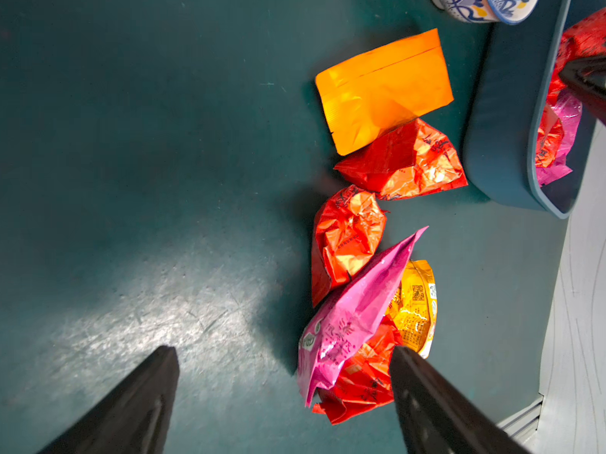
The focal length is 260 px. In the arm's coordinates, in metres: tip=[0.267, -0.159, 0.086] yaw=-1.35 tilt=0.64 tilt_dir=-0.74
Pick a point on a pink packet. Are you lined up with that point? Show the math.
Pink packet: pixel (346, 321)
Spot straight below the gripper: (222, 291)
Error right in the image: about 0.066 m
Error up in the image: about -0.018 m
Image right, in the arm's axes = (cos(yaw), sin(yaw)) = (cos(-1.35), sin(-1.35)) = (0.219, -0.976)
Image up, in the arm's axes = (-sin(yaw), cos(yaw)) = (0.976, 0.219)
Move = error right * image right + error up * image up = 0.066 * (0.219, -0.976) + (-0.018) * (0.976, 0.219) = (-0.003, -0.068) m
Goal = tip + move = (0.267, -0.159) + (-0.003, -0.068) = (0.264, -0.227) m
Distance to move = sqrt((-0.003)^2 + (-0.068)^2) = 0.068 m
Lined up (within 0.02 m)? 0.068 >= 0.02, so no
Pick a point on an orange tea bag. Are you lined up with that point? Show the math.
Orange tea bag: pixel (389, 85)
Spot straight below the gripper: (222, 291)
Error right in the image: about 0.118 m
Error up in the image: about 0.128 m
Image right, in the arm's axes = (cos(yaw), sin(yaw)) = (cos(-1.35), sin(-1.35)) = (0.219, -0.976)
Image up, in the arm's axes = (-sin(yaw), cos(yaw)) = (0.976, 0.219)
Move = error right * image right + error up * image up = 0.118 * (0.219, -0.976) + 0.128 * (0.976, 0.219) = (0.151, -0.087) m
Goal = tip + move = (0.267, -0.159) + (0.151, -0.087) = (0.418, -0.246) m
Distance to move = sqrt(0.151^2 + (-0.087)^2) = 0.174 m
Lined up (within 0.02 m)? 0.174 >= 0.02, so no
